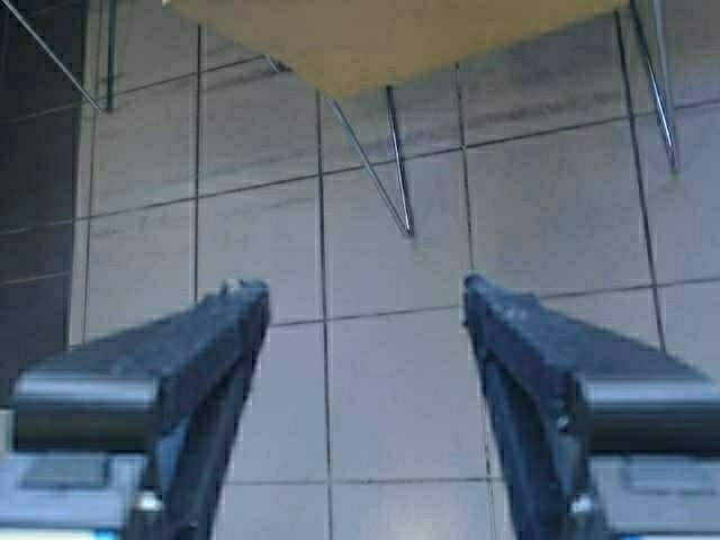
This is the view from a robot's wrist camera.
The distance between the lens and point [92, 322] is 1.46 m.
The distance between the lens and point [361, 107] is 1.34 m.
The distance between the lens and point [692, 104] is 1.14 m.
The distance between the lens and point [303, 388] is 1.27 m.
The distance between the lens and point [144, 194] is 1.48 m.
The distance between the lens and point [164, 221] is 1.45 m.
